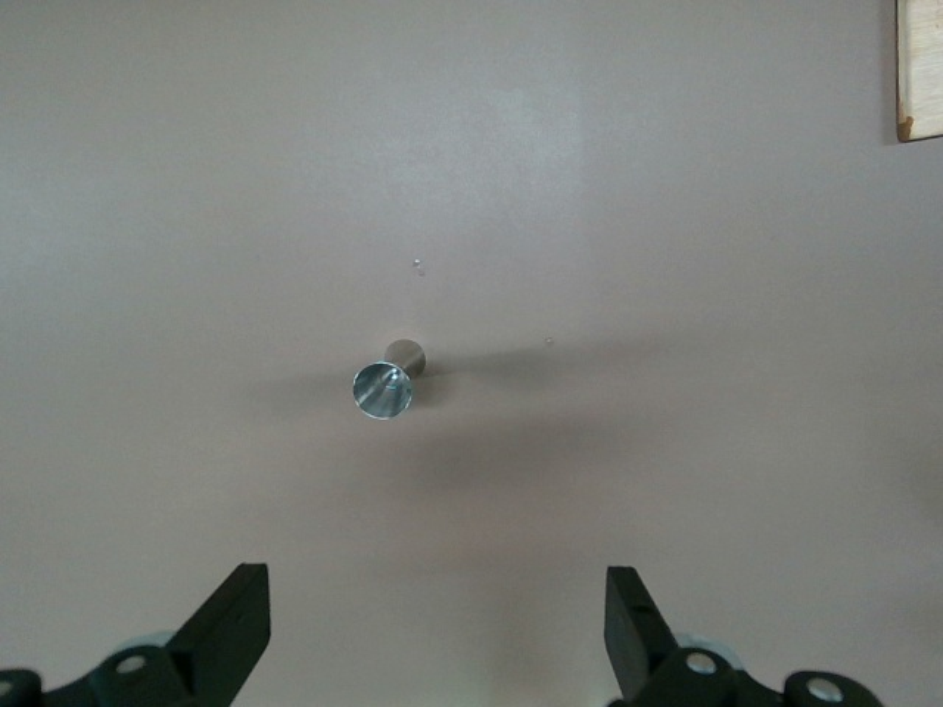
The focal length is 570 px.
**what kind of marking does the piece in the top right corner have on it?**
a faint wood grain

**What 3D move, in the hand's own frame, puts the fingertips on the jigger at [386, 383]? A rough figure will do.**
63 mm to the left, 17 mm up, 297 mm forward

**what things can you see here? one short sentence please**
there's a shiny metal cup-like object, the corner of a light wooden piece, and two black gripper fingers.

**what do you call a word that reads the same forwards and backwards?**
a palindrome

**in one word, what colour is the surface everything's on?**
grey

